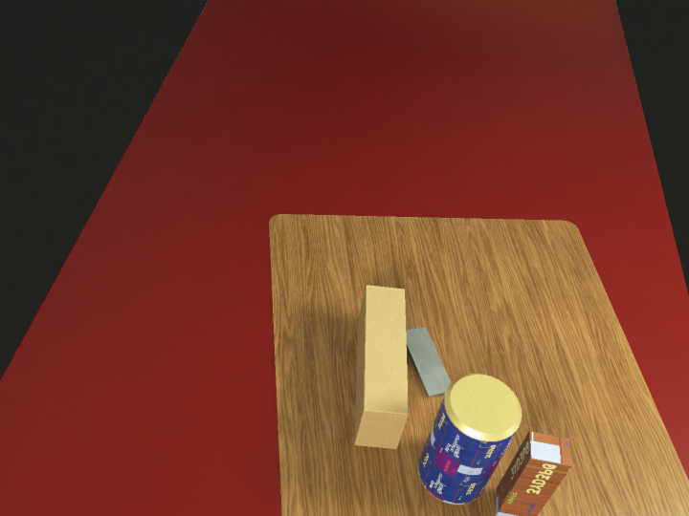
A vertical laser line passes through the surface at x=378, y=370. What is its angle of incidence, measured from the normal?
0 deg
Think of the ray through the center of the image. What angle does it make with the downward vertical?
44 deg
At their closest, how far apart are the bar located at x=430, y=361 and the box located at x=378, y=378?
0.6 cm
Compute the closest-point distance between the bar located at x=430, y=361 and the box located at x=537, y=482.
10.8 cm
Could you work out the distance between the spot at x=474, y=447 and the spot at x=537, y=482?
7.1 cm
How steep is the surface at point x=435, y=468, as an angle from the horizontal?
90 deg
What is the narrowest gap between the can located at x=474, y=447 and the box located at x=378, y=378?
2.3 cm
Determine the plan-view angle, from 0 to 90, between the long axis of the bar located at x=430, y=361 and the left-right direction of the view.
73 deg
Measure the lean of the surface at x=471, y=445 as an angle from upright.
0 deg
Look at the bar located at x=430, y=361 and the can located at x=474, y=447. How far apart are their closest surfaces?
5.1 cm
